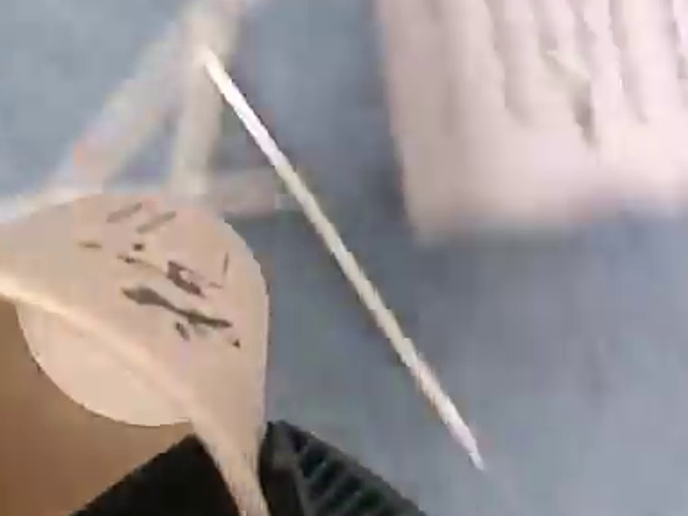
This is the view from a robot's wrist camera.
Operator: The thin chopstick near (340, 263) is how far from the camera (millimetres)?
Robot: It's about 319 millimetres away.
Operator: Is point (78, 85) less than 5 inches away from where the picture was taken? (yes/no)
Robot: no
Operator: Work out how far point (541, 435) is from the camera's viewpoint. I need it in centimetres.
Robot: Close to 33.7 centimetres.
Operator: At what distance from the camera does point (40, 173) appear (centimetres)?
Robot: The camera is 29.0 centimetres from point (40, 173).
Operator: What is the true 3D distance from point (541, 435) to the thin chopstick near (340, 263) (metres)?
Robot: 0.112 metres
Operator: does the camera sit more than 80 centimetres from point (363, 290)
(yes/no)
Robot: no
